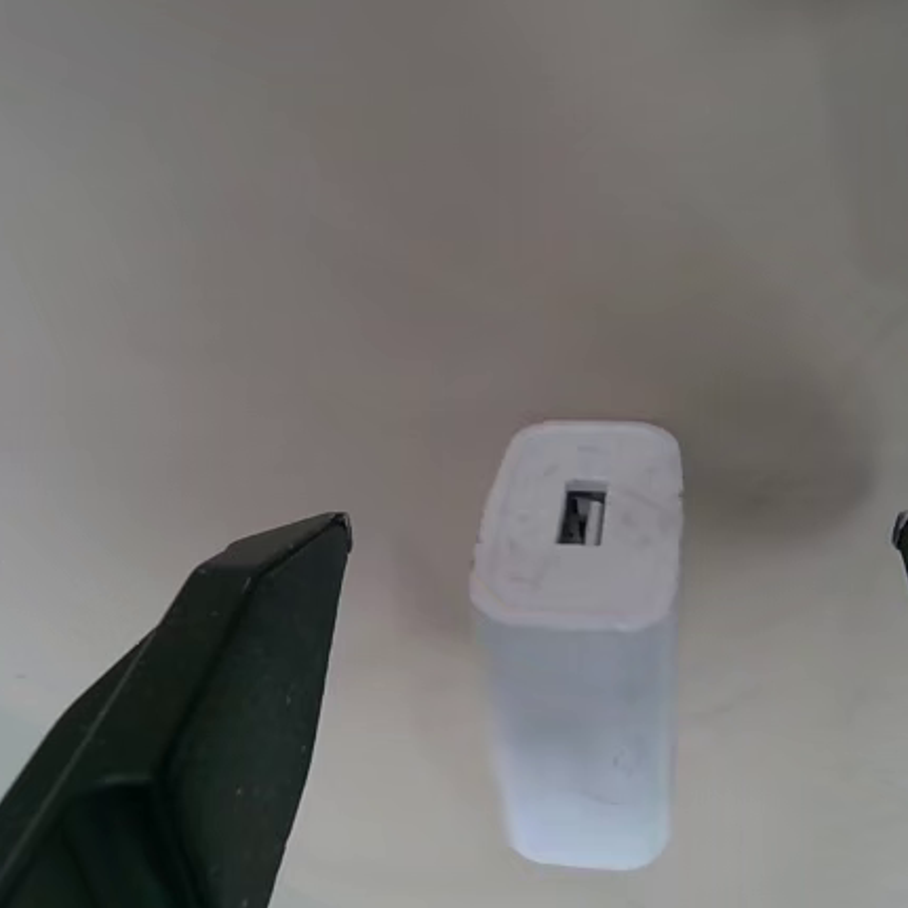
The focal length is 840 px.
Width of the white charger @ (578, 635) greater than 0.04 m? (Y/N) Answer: N
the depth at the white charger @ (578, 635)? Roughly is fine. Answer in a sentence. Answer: The distance between the lens and the white charger @ (578, 635) is 3 in.
